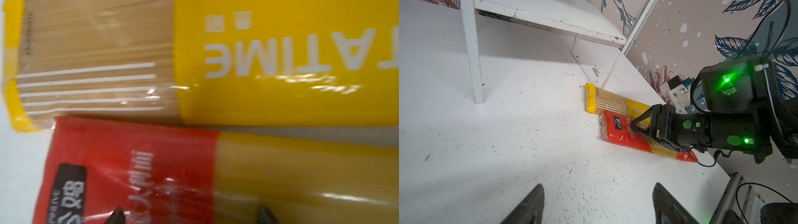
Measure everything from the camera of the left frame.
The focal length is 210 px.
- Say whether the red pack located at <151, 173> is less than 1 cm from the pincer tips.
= No.
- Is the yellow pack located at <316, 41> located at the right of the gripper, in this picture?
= Yes.
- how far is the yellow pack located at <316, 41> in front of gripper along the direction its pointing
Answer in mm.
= 23
